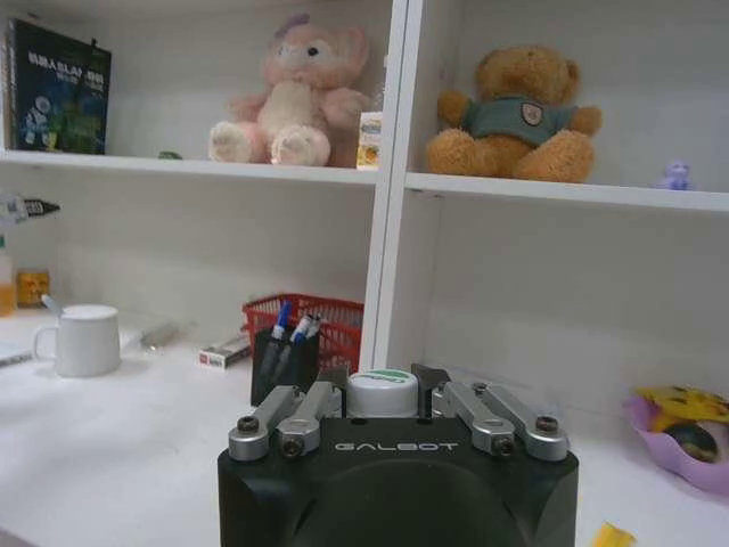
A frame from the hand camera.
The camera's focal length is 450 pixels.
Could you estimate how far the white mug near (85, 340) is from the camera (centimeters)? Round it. Roughly 68 cm.
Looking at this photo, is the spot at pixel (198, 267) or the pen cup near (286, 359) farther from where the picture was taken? The spot at pixel (198, 267) is further away.
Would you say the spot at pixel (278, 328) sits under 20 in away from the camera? Nope
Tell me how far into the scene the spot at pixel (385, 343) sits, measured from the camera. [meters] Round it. It's about 0.60 m away.
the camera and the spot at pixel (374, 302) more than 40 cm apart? Yep
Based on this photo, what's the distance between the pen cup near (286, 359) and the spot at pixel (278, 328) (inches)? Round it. About 3 in.
